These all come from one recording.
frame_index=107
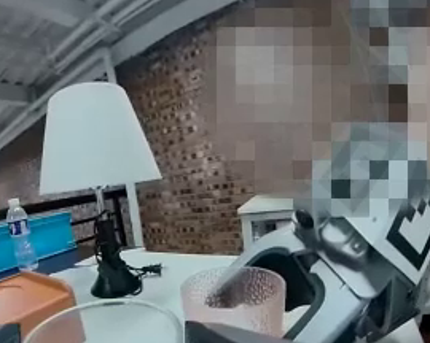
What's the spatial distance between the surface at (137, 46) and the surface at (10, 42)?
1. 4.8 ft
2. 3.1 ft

1. 4.8 ft

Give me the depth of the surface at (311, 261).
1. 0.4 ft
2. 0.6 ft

2. 0.6 ft

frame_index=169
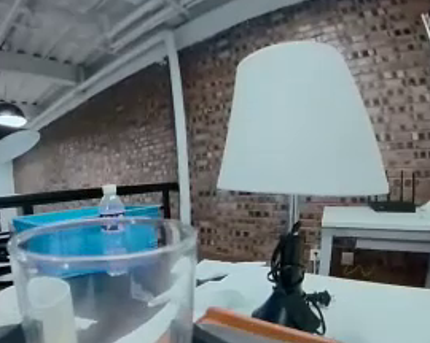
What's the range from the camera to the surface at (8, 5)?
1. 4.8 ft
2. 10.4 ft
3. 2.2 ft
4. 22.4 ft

1. 4.8 ft

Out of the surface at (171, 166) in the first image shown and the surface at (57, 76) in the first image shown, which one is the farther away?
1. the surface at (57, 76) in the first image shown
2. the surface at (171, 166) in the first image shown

1. the surface at (57, 76) in the first image shown

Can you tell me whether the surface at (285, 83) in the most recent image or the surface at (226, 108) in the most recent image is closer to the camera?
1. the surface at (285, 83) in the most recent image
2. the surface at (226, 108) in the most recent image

1. the surface at (285, 83) in the most recent image

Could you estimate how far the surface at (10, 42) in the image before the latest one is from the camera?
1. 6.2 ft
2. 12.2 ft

1. 6.2 ft

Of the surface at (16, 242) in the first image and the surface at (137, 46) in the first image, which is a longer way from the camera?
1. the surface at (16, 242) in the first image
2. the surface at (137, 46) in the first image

2. the surface at (137, 46) in the first image

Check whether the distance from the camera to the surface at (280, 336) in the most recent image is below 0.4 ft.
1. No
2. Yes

1. No

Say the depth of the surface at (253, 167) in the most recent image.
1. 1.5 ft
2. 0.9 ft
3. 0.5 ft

2. 0.9 ft

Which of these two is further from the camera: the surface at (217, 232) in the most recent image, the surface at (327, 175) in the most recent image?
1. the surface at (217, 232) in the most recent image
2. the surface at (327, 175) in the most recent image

1. the surface at (217, 232) in the most recent image

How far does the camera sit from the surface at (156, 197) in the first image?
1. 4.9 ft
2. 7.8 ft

2. 7.8 ft

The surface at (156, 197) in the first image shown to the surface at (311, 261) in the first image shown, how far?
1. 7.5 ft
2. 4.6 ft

1. 7.5 ft

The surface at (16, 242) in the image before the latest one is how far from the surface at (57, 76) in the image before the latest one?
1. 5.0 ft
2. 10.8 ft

2. 10.8 ft

